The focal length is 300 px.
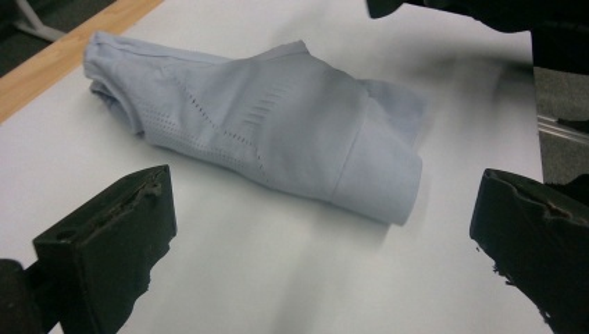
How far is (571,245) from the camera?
0.061 metres

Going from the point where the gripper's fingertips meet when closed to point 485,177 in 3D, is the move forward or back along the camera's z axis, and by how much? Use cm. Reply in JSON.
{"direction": "back", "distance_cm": 3.0}

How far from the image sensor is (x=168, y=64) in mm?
264

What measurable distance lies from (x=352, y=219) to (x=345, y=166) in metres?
0.049

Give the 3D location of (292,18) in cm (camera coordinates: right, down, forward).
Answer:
(-0.1, -20.5, 41.6)

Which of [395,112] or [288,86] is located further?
[395,112]

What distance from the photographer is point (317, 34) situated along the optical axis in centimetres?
39.5

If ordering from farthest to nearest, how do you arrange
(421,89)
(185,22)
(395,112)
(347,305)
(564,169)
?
(564,169) → (185,22) → (421,89) → (395,112) → (347,305)

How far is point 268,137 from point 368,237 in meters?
0.111

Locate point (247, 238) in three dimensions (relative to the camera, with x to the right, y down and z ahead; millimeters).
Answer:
(-35, 56, 234)

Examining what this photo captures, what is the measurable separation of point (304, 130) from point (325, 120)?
0.72 inches

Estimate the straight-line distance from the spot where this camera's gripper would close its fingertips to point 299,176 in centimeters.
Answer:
11.7

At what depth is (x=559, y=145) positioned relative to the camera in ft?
3.740

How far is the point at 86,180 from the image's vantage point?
0.863ft

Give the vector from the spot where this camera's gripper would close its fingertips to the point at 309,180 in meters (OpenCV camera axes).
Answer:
(0.001, 0.004, 0.115)

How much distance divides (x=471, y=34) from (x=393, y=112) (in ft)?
0.717

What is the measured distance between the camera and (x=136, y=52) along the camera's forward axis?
0.894 feet

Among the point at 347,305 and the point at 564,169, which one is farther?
the point at 564,169

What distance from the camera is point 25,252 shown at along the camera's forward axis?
226mm

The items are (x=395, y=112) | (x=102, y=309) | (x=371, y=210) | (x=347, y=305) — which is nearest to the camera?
(x=102, y=309)

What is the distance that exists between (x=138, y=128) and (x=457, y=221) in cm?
28.2

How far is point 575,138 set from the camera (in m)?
1.161

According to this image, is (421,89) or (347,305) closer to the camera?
(347,305)

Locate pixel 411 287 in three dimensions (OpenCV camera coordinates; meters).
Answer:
(0.085, 0.087, 0.215)

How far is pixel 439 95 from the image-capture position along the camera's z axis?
1.092 ft

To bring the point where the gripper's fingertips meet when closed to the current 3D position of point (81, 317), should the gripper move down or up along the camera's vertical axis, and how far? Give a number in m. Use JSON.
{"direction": "down", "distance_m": 0.023}

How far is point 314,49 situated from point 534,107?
25.6cm
